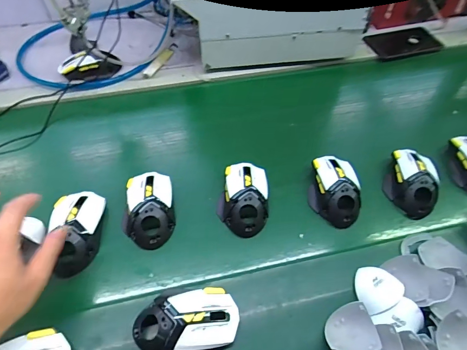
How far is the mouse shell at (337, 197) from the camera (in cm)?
50.5
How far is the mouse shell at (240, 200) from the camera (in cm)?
49.1
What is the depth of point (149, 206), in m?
0.458
